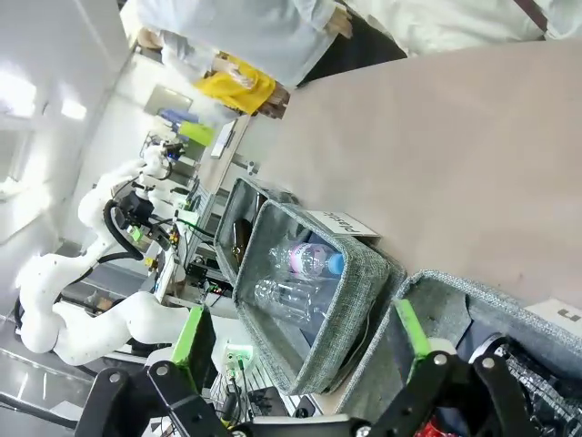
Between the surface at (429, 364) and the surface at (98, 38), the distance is 154 in.
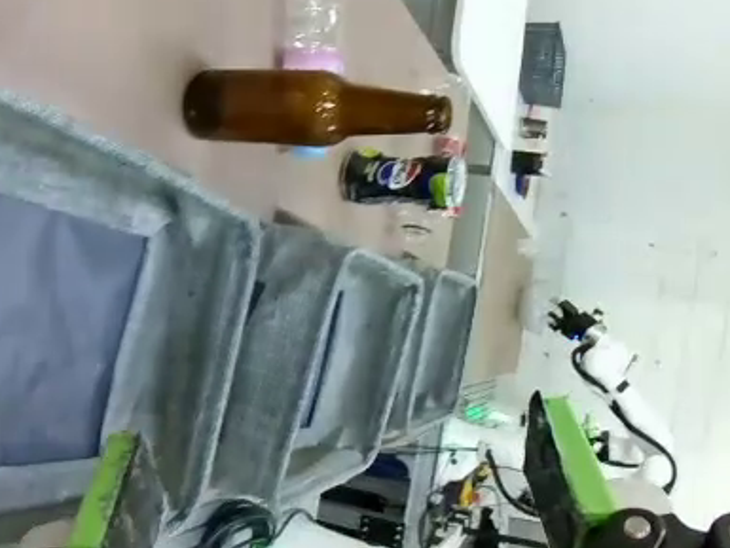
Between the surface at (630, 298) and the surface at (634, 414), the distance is 68 in.
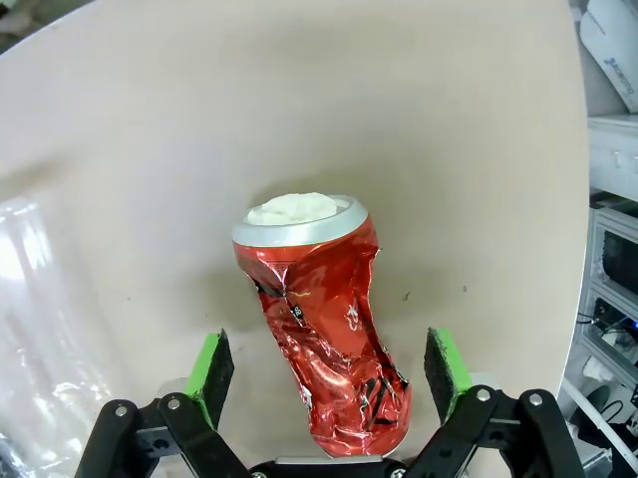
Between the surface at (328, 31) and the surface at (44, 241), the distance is 7 in.
